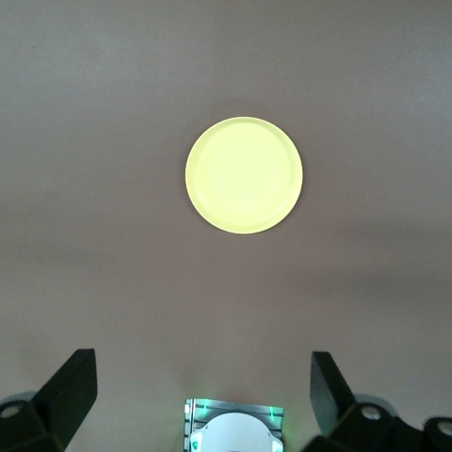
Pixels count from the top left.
The alignment correction needed for the yellow plate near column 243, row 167 in the gripper's own frame is 33 mm to the right and 107 mm up.
In the pointing direction, the distance still to close between the jaws and the yellow plate is 434 mm.
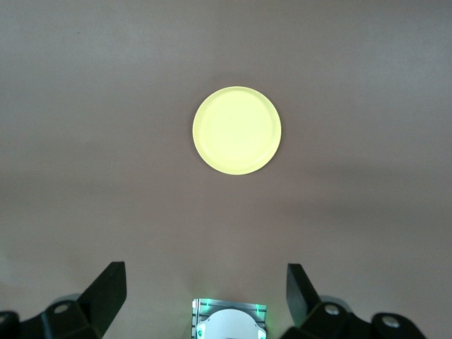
The alignment correction needed for the yellow plate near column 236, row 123 in the gripper's own frame is 33 mm to the right and 109 mm up.
In the pointing direction, the distance still to close between the jaws and the yellow plate is 430 mm.
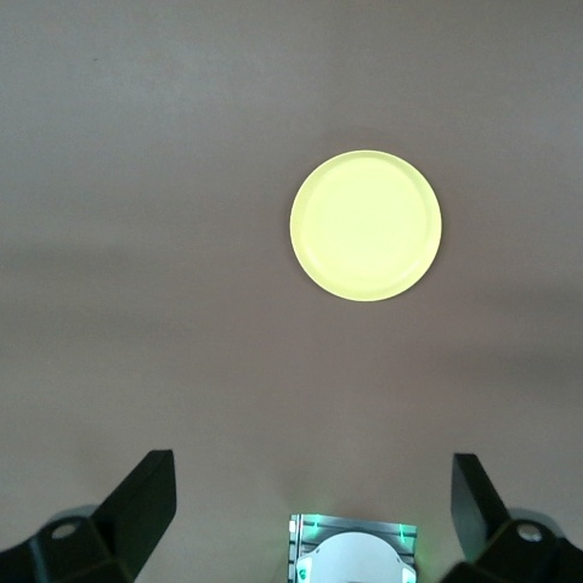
The alignment correction needed for the yellow plate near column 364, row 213 in the gripper's own frame is 33 mm to the right and 110 mm up.
In the pointing direction, the distance still to close between the jaws and the yellow plate is 434 mm.
